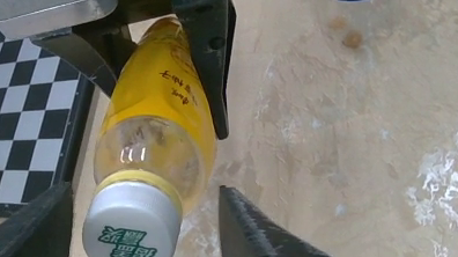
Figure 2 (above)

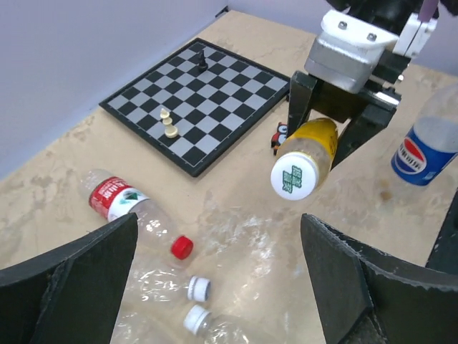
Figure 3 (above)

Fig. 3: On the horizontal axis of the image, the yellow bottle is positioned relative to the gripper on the right.
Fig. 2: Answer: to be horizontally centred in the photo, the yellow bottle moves right.
